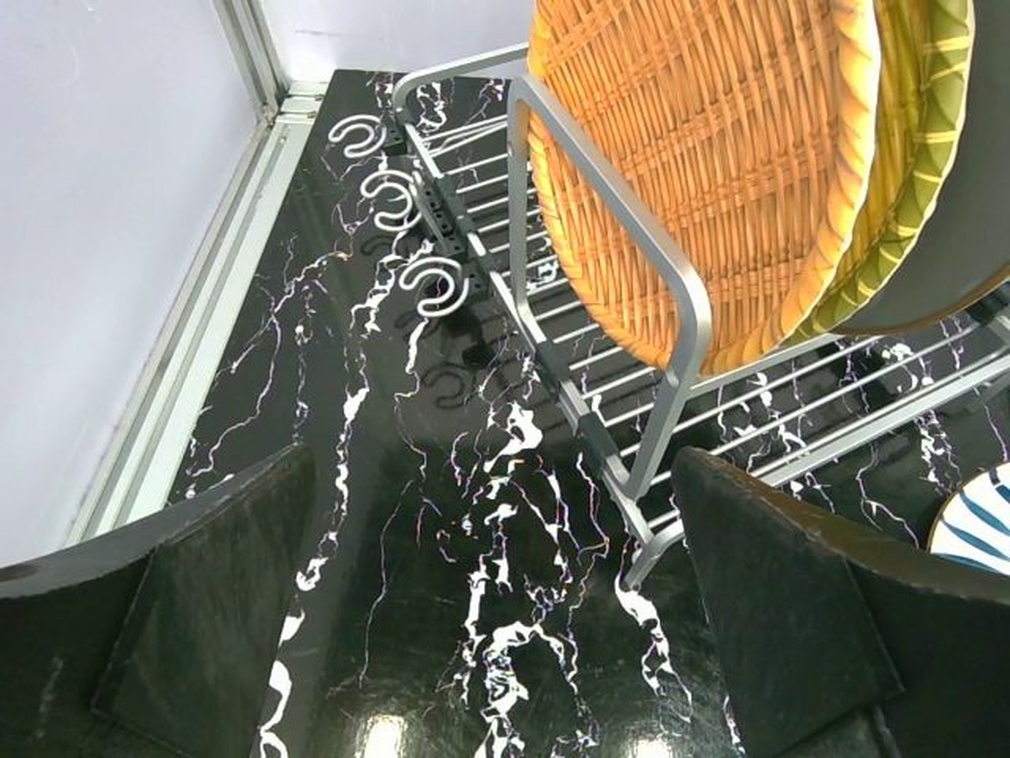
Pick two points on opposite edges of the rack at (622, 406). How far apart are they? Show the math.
True size ≈ 35.2 cm
Edges: (393, 115), (707, 419)
Size in the image = √((707 - 393)² + (419 - 115)²) = 437 px
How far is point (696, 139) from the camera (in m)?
0.204
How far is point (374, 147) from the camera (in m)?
0.591
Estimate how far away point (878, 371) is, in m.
0.465
